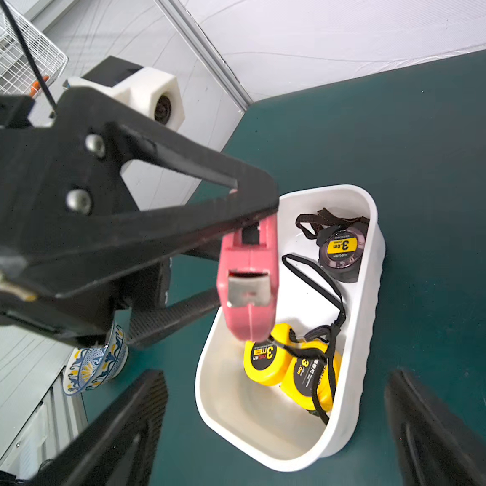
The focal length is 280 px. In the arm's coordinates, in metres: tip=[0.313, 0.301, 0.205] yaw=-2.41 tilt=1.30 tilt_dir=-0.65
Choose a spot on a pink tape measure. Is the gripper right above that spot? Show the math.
Pink tape measure: pixel (247, 282)
Where the gripper would land: (418, 468)
Offset right in the image ≈ 0.004 m
Offset up in the image ≈ 0.024 m
Image right, in the arm's axes = (cos(yaw), sin(yaw)) = (cos(-2.41), sin(-2.41)) = (-0.744, -0.668)
Image up, in the arm's axes = (-sin(yaw), cos(yaw)) = (0.668, -0.744)
Move = offset right × image right + offset up × image up = 0.004 × (-0.744, -0.668) + 0.024 × (0.668, -0.744) = (0.013, -0.021) m
Target = tip + move = (0.313, 0.301) + (0.013, -0.021) = (0.326, 0.280) m
Distance to move = √(0.013² + (-0.021)²) = 0.025 m
Lined up (within 0.02 m)? 0.025 ≥ 0.02, so no
